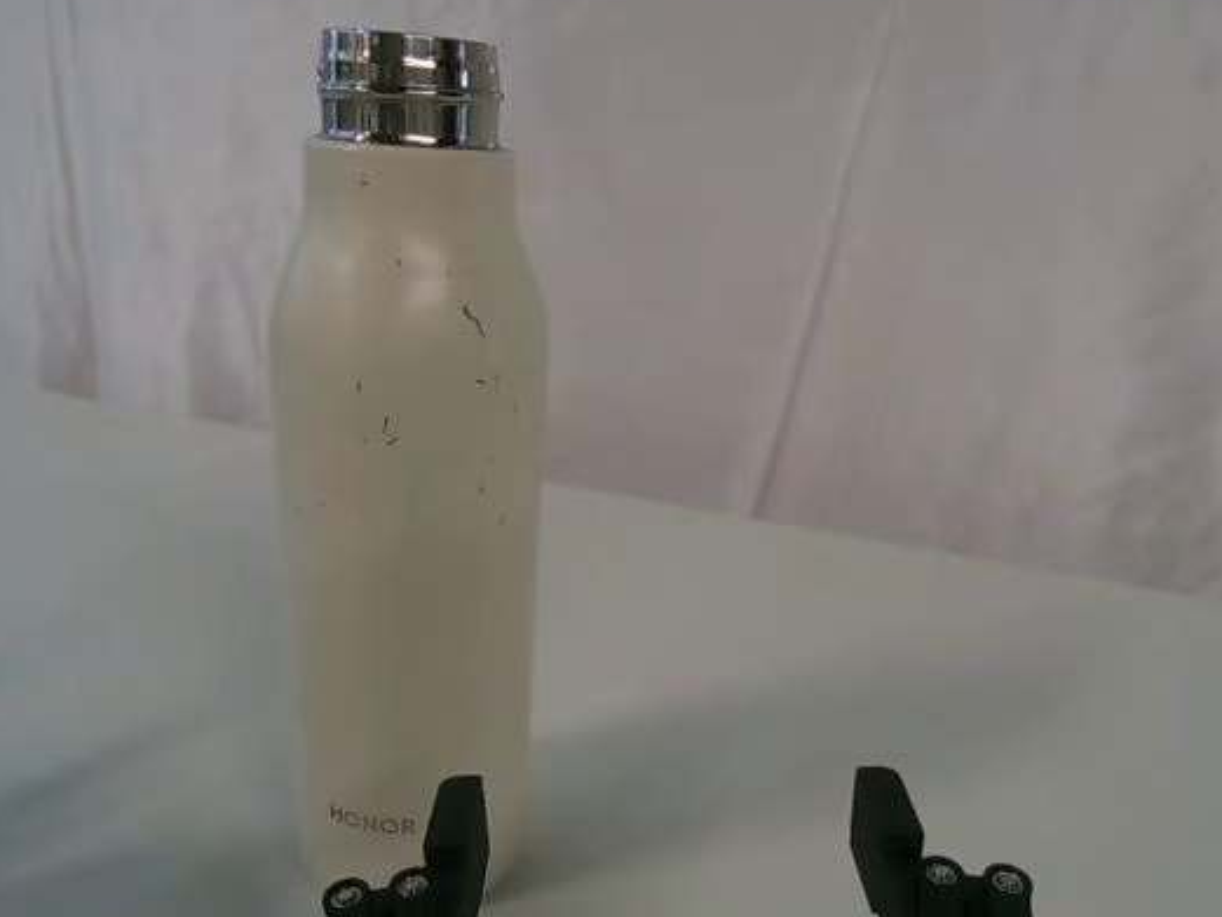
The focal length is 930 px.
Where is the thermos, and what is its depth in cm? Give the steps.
Location: (411, 465)
Endpoints: (277, 456), (540, 456)
Size in pixels = 540 - 277 = 263 px
Actual size ≈ 6.0 cm
Depth = focal length × actual size / size in pixels = 930 × 6.0 / 263 = 21.2 cm
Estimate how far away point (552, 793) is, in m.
0.31
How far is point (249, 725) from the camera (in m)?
0.33
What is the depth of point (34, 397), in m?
0.65
